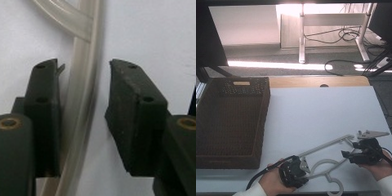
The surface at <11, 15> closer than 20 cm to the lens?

yes

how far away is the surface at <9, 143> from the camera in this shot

approx. 6.5 cm

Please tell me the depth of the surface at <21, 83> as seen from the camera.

approx. 10.7 cm

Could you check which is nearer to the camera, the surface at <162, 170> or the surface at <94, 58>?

the surface at <162, 170>

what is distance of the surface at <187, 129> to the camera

approx. 7.4 cm

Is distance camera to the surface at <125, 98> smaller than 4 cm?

no

